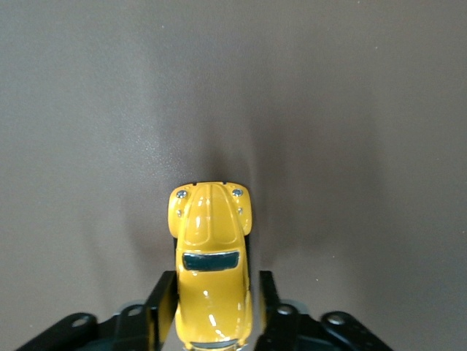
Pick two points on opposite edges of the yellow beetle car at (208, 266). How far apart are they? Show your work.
Actual span ≈ 3.8 cm
Opposite edges: (176, 266), (247, 266)
Span in pixels = 247 − 176 = 71 px
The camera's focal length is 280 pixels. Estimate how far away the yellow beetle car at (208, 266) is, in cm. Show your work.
Depth = focal length × actual span ÷ span in pixels = 280 × 3.8 ÷ 71 = 15.0 cm
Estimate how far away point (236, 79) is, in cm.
16.4
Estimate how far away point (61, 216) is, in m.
0.168
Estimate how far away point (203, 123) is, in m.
0.166
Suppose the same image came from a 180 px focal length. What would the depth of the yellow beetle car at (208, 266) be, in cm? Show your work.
Depth = focal length × actual span ÷ span in pixels = 180 × 3.8 ÷ 71 = 9.6 cm
